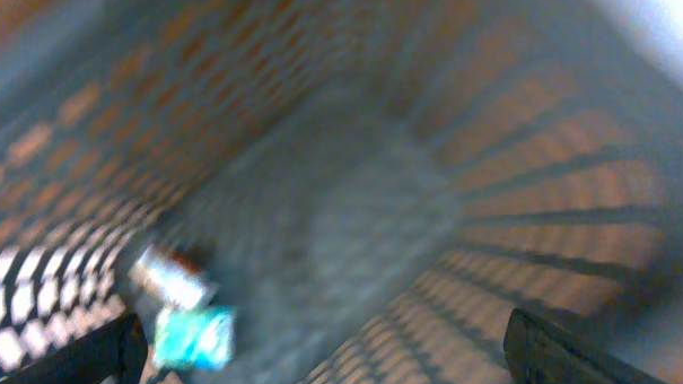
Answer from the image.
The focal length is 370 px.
With respect to the fingers, the green packet at pixel <193, 336> is located on the left.
In the wrist camera frame, the gripper points at the green packet at pixel <193, 336> by going down.
